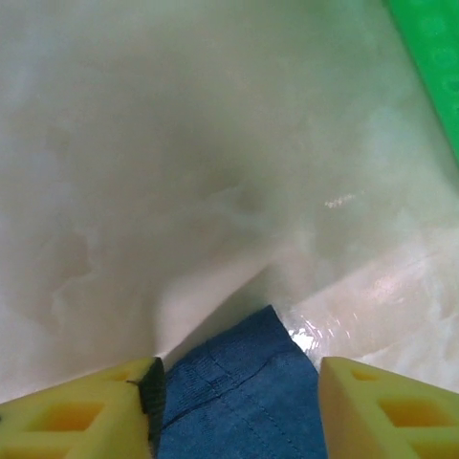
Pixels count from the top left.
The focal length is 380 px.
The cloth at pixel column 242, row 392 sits 0.02 m from the gripper's fingertips.
